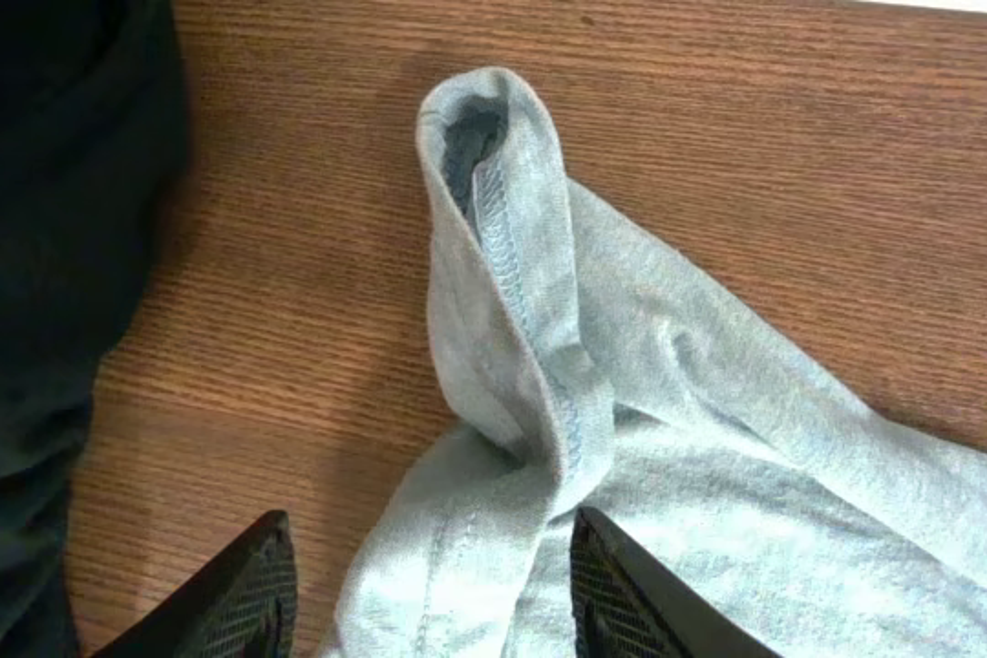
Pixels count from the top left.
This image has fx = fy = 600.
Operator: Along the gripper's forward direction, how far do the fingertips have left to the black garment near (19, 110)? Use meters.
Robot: 0.086 meters
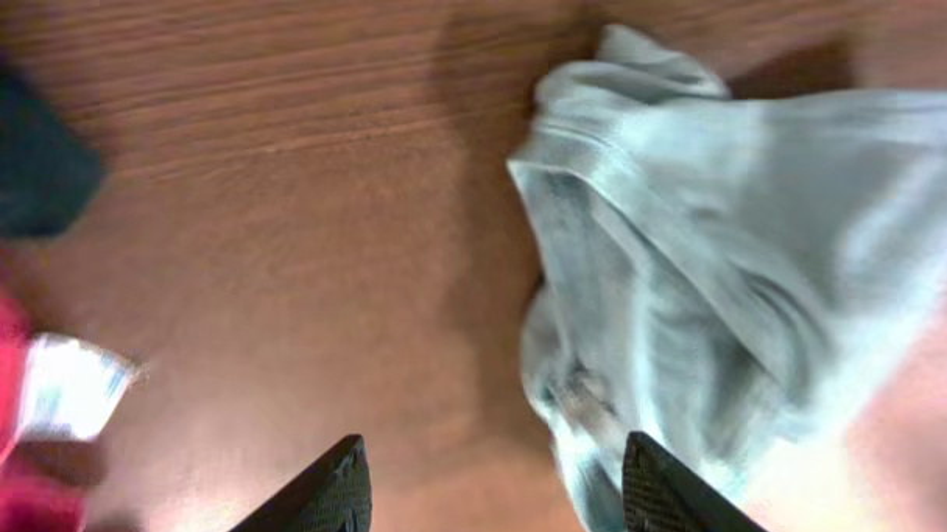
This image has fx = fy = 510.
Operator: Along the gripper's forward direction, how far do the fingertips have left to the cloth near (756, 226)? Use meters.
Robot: 0.133 meters
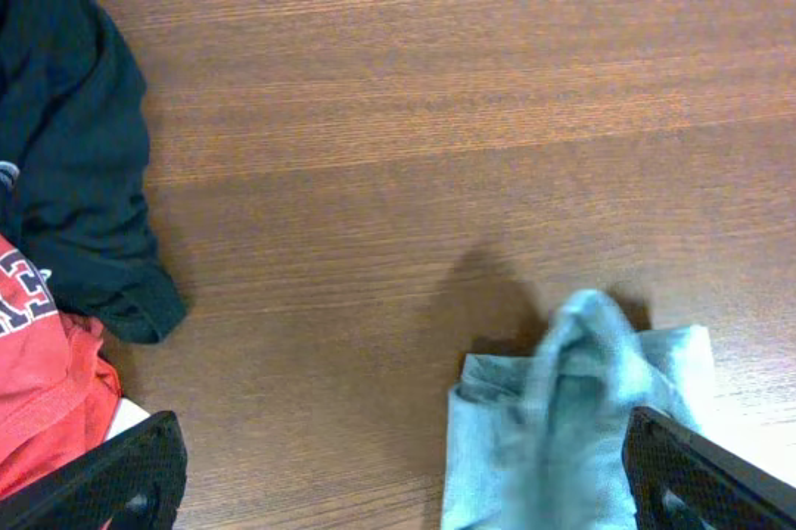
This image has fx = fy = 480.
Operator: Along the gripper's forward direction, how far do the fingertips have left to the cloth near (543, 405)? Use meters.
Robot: 0.201 meters
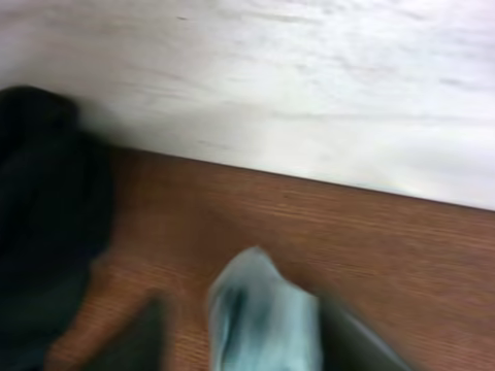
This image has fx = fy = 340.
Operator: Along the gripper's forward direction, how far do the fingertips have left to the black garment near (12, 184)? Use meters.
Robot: 0.104 meters
